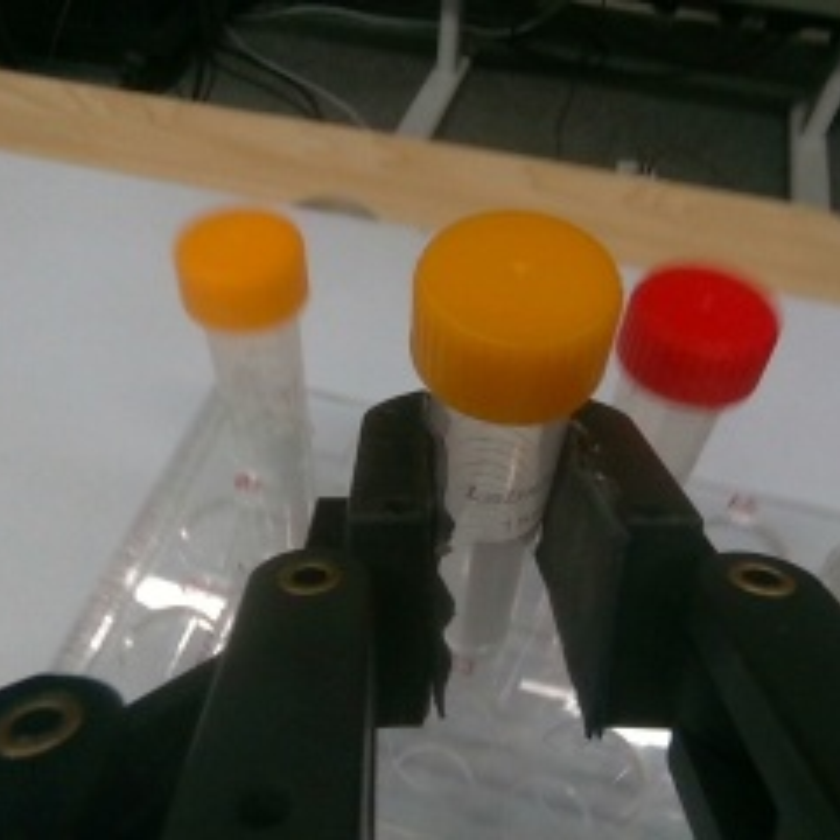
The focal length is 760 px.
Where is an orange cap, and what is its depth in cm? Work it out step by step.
Position in the image: (516, 306)
Edges: (510, 422), (522, 213)
Span in pixels = sqrt((522 - 510)^2 + (422 - 213)^2) = 209 px
Actual span: about 1.8 cm
Distance = focal length * actual span / span in pixels = 760 * 1.8 / 209 = 6.5 cm
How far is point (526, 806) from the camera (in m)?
0.172
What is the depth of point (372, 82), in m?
1.626
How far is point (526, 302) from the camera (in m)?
0.060
